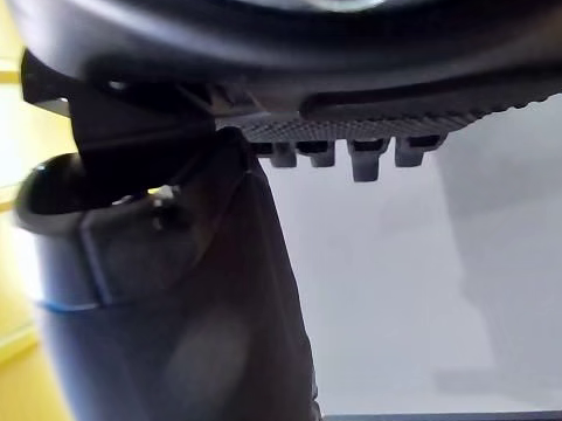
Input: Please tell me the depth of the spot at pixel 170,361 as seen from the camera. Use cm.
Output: 6.3 cm
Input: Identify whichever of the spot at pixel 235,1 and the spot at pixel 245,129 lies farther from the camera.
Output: the spot at pixel 245,129
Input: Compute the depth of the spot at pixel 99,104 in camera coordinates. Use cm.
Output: 6.3 cm
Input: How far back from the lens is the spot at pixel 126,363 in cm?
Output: 6.3 cm
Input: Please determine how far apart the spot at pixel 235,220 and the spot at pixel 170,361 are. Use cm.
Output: 2.7 cm
